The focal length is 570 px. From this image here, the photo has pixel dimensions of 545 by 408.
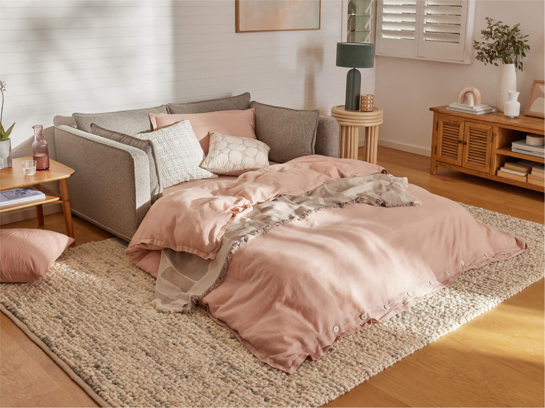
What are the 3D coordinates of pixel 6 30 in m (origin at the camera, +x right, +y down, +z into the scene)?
(-1.67, -1.09, 3.58)

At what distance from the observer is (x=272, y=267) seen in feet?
8.34

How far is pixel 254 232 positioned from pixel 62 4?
2.20 meters

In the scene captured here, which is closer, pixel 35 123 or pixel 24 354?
pixel 24 354

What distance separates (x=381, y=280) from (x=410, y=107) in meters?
3.46

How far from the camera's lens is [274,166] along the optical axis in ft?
11.7

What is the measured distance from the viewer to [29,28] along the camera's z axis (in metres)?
3.67

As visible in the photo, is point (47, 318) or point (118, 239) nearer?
point (47, 318)

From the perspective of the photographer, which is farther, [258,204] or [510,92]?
[510,92]

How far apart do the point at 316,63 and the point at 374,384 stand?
3.77 meters

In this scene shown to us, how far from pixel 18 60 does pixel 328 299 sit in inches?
102

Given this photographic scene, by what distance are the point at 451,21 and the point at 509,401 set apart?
152 inches

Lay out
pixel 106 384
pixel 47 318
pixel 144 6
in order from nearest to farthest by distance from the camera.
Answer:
pixel 106 384 → pixel 47 318 → pixel 144 6

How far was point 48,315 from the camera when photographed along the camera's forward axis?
107 inches

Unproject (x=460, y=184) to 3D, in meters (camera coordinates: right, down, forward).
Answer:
(1.58, -0.17, 4.79)

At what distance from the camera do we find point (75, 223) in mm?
3922

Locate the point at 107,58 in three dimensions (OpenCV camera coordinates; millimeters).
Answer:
(-1177, -1040, 4059)

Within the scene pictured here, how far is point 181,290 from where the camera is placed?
2.85 meters

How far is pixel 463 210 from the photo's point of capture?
3287 millimetres

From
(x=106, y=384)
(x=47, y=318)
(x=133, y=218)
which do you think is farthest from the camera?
(x=133, y=218)

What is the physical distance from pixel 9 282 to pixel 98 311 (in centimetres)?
64

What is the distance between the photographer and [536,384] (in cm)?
225

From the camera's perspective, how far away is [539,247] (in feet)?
11.5
